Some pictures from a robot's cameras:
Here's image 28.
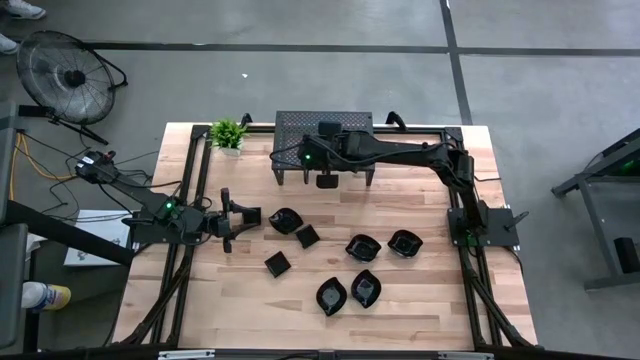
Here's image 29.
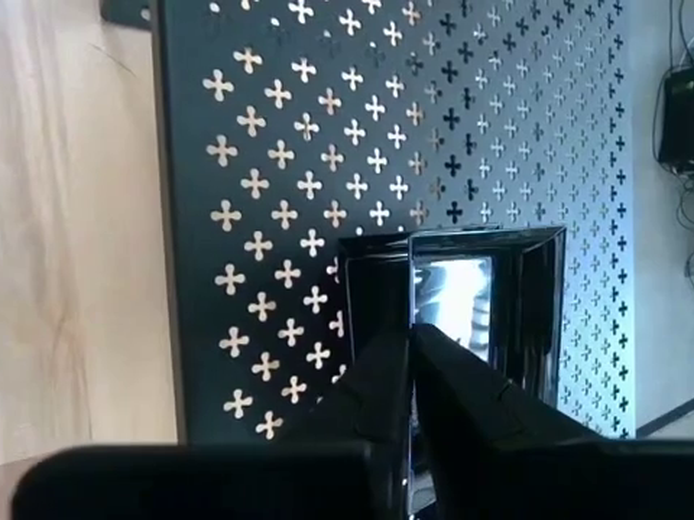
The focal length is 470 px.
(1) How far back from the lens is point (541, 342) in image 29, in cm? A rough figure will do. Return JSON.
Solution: {"result_cm": 16}
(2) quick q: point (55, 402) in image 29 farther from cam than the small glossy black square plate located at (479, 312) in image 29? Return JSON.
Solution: {"result": true}
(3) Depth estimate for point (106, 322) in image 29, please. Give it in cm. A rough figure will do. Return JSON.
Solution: {"result_cm": 23}
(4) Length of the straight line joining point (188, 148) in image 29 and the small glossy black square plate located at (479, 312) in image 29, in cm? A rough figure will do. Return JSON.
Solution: {"result_cm": 9}
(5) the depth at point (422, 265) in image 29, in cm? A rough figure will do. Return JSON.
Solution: {"result_cm": 13}
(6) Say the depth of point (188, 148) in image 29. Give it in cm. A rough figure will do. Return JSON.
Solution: {"result_cm": 11}
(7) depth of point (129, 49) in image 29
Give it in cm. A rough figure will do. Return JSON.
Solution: {"result_cm": 23}
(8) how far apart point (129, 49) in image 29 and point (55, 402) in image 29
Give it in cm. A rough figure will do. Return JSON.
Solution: {"result_cm": 17}
